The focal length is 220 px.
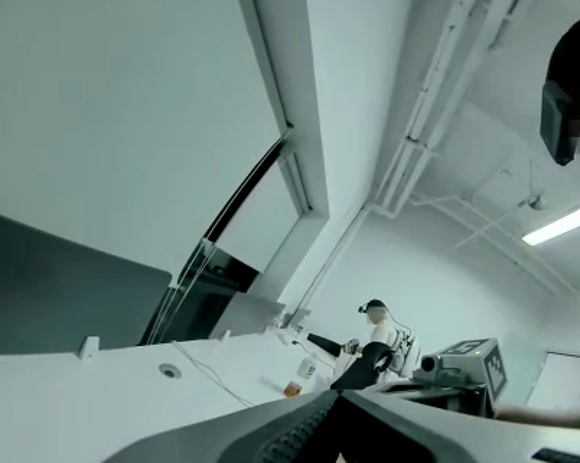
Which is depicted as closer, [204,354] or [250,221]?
[204,354]

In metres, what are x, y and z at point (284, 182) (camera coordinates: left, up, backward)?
(0.032, 0.289, -1.324)

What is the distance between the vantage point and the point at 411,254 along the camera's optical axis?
9.035 feet

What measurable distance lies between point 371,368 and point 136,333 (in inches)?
38.81

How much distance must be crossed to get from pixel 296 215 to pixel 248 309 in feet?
2.836

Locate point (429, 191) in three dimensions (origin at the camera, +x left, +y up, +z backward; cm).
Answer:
(-192.3, 66.1, -275.1)

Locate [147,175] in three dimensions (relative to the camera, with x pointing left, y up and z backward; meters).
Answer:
(0.388, 0.165, -0.581)

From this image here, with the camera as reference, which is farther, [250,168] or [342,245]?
[342,245]

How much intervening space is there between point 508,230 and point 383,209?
188.3cm

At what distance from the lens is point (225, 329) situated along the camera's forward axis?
0.927 metres

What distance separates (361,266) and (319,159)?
6.831 feet

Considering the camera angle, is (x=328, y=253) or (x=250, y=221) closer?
(x=250, y=221)

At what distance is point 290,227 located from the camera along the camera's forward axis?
1716 millimetres

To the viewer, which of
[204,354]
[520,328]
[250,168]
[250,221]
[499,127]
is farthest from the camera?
[520,328]

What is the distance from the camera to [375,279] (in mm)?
2738

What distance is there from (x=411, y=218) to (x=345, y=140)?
2.300 m

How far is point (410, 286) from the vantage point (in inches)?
102.18

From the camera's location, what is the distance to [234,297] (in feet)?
2.862

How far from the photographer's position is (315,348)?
1811 millimetres

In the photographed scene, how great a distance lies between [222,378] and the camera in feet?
2.048

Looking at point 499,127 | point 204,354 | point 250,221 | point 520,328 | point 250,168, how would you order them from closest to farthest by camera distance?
point 204,354, point 250,168, point 250,221, point 499,127, point 520,328

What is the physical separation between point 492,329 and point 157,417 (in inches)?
147.06

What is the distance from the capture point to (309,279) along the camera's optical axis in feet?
7.494
